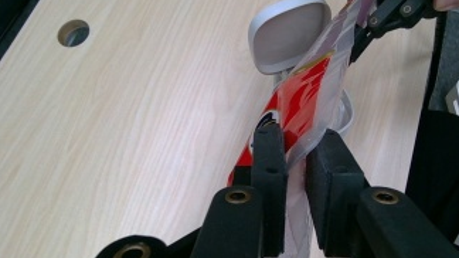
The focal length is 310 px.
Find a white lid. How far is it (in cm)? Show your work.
Pixel: (286, 27)
Opposite edges: (251, 48), (330, 15)
Apparent size = √((330 − 251)² + (48 − 15)²) = 86 px
Real size ≈ 7.4 cm
Distance = focal length × real size ÷ apparent size = 310 × 7.4 ÷ 86 = 26.7 cm
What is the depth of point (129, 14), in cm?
46.7
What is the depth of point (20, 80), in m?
0.441
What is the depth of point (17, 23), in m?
1.287
